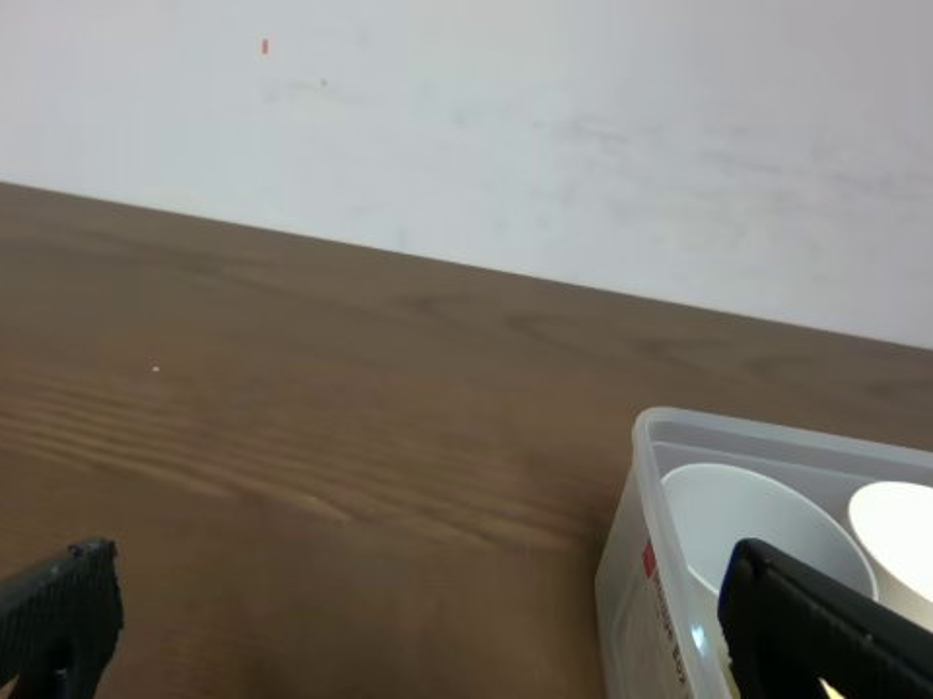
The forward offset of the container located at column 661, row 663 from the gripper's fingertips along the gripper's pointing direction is 2.4 in.
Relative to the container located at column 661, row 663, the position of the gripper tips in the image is higher.
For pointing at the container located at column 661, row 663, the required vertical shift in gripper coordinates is down.
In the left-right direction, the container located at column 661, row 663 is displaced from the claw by 3.1 in to the right.
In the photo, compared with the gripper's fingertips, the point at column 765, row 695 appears lower.
